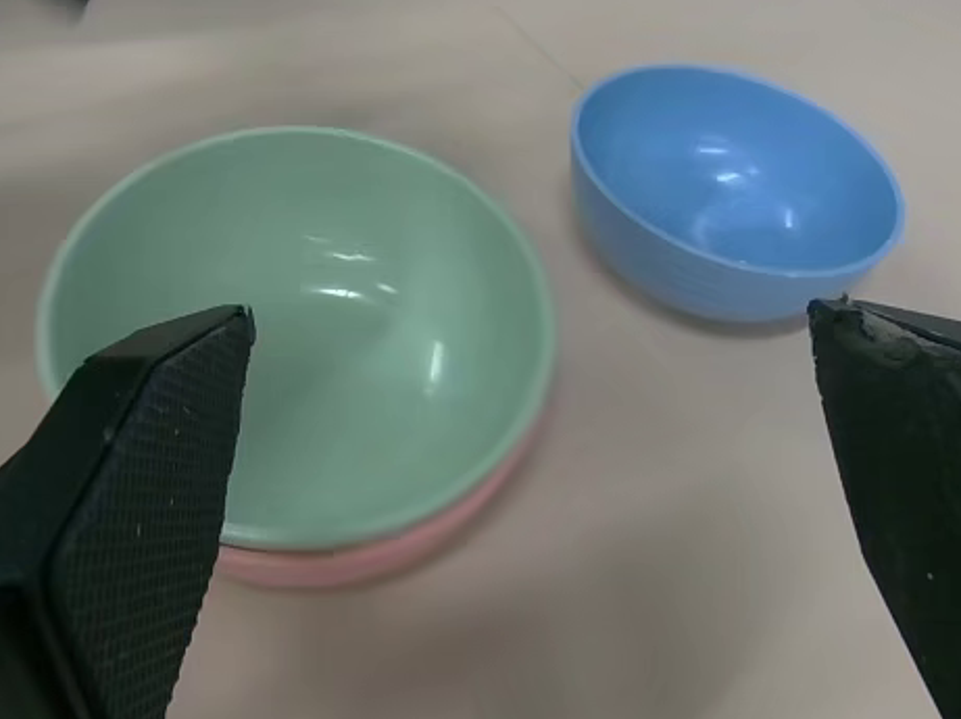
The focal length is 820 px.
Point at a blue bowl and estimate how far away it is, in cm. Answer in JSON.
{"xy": [724, 192], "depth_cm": 36.7}
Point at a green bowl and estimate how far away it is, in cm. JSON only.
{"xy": [395, 290], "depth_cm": 28.3}
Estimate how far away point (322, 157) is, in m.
0.27
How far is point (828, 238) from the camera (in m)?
0.34
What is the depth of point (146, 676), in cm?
6.8
